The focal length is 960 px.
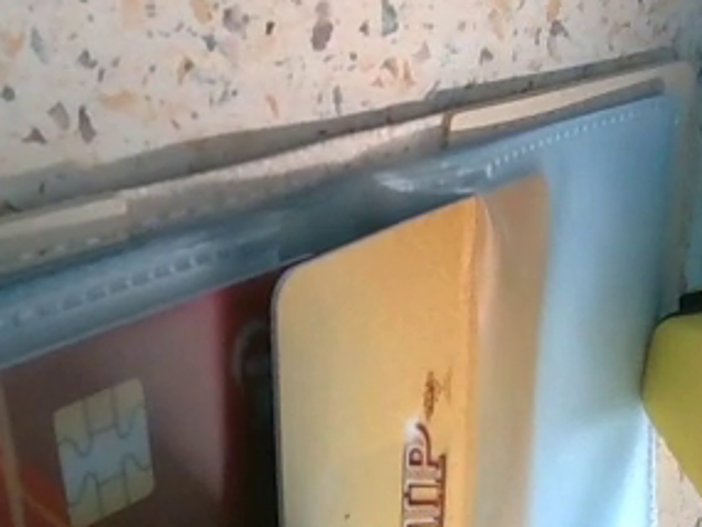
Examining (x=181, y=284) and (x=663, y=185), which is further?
(x=663, y=185)

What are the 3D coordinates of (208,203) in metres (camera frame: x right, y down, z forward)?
(-0.014, -0.006, 0.090)

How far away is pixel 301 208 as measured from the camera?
0.097 metres

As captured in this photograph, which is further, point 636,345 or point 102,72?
point 636,345

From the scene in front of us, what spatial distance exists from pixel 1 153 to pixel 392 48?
4.6 centimetres

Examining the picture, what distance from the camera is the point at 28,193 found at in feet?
0.251

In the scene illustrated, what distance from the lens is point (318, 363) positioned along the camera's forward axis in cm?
9.1

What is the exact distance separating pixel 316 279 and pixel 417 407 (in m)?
0.024

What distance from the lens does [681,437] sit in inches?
5.66

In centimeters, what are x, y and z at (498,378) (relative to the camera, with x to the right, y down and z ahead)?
(1.8, 1.4, 12.1)

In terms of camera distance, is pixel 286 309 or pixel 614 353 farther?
pixel 614 353

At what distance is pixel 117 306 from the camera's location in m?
0.078

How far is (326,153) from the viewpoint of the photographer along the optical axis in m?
0.100

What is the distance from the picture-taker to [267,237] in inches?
3.60

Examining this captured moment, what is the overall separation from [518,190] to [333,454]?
0.043 m

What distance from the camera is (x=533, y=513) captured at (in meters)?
0.136

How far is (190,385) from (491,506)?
5.7 centimetres
